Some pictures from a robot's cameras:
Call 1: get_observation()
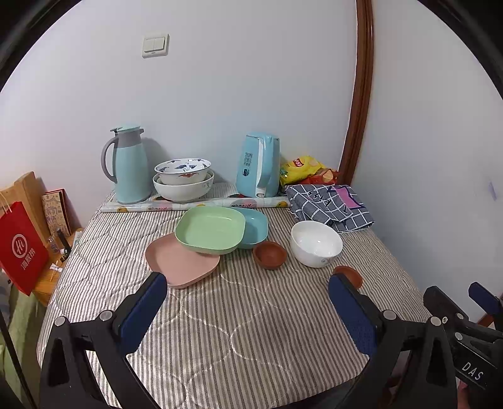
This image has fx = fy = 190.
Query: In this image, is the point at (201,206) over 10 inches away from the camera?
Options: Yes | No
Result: Yes
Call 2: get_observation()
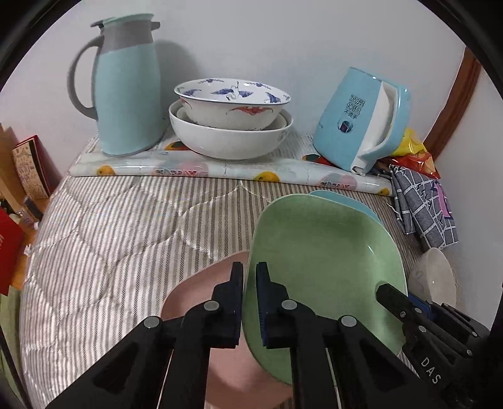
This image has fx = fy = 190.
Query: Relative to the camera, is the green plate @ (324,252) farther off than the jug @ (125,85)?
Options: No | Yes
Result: No
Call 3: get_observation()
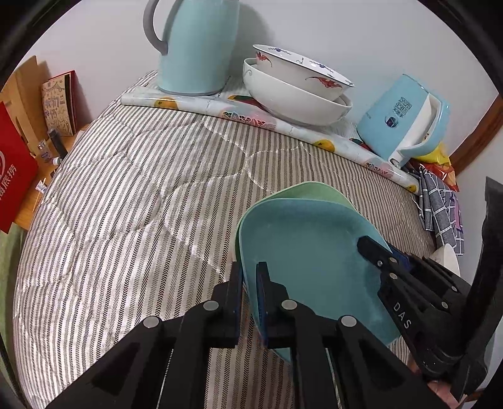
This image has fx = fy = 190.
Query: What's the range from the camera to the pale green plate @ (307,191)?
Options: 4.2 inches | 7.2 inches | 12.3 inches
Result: 7.2 inches
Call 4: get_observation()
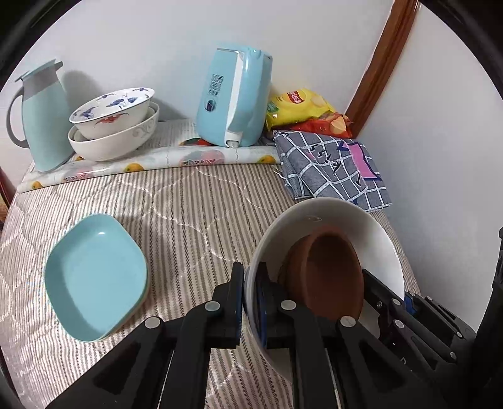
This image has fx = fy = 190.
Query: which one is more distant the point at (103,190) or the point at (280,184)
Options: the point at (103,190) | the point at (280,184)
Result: the point at (280,184)
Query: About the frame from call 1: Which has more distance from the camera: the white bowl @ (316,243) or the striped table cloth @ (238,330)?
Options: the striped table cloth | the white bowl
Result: the white bowl
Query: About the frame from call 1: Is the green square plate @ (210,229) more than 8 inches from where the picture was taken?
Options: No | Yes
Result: Yes
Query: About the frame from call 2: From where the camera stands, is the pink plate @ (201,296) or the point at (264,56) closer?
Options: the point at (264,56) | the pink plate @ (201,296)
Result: the pink plate @ (201,296)
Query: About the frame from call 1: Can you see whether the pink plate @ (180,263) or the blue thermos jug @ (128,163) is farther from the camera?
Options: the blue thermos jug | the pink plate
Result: the blue thermos jug
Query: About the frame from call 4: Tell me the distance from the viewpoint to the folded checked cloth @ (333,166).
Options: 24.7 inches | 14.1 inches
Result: 14.1 inches
